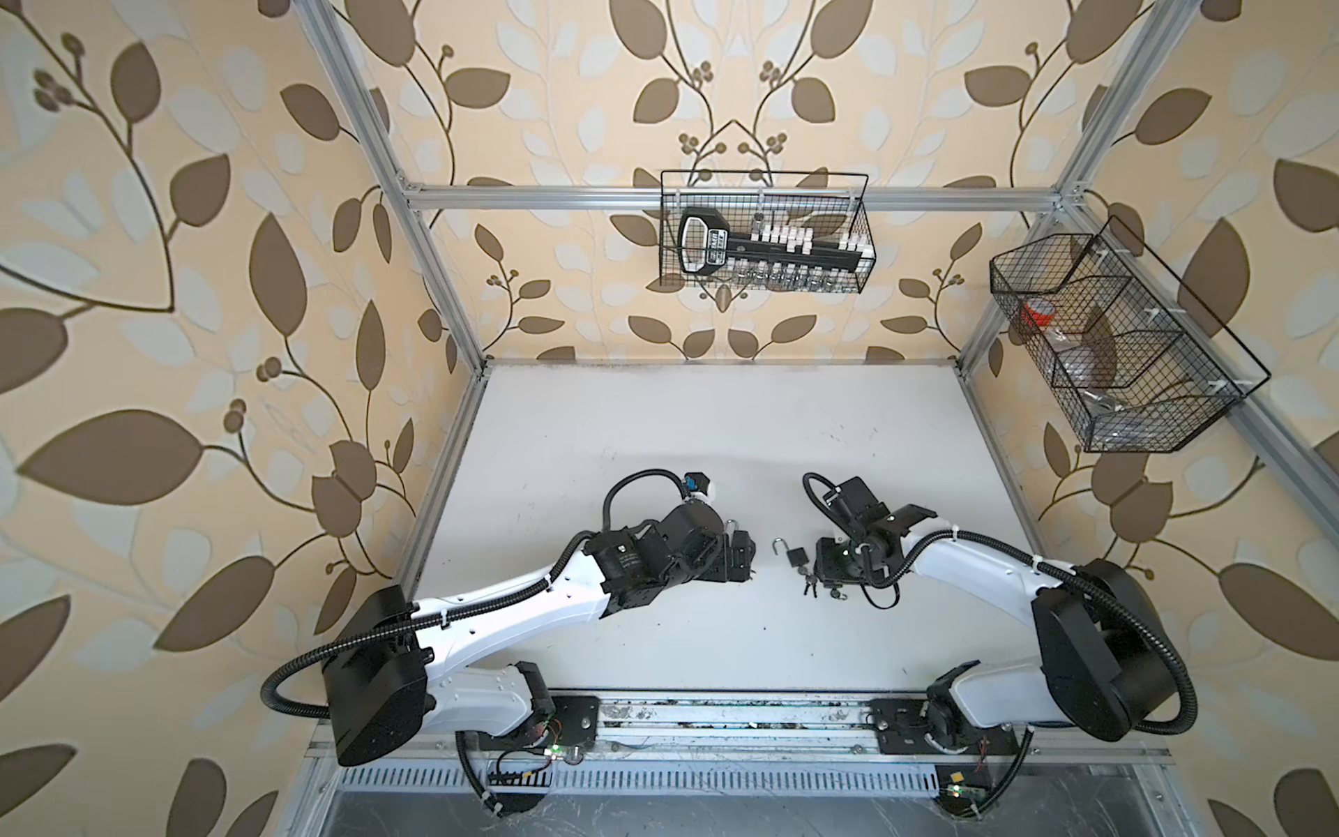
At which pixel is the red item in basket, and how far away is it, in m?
(1035, 310), 0.888 m
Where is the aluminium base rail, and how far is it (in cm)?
(646, 745), 73.9 cm
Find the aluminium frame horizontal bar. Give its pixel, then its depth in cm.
(418, 198), 92.9 cm
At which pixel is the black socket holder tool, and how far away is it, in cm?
(791, 256), 83.6 cm
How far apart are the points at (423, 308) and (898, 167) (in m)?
0.960
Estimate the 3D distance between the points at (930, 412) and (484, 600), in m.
1.006
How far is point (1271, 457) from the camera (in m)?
0.577
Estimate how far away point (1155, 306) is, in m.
0.718
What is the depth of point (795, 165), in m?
0.910
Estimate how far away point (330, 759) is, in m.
0.729
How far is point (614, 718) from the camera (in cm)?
76.4
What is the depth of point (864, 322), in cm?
118.4
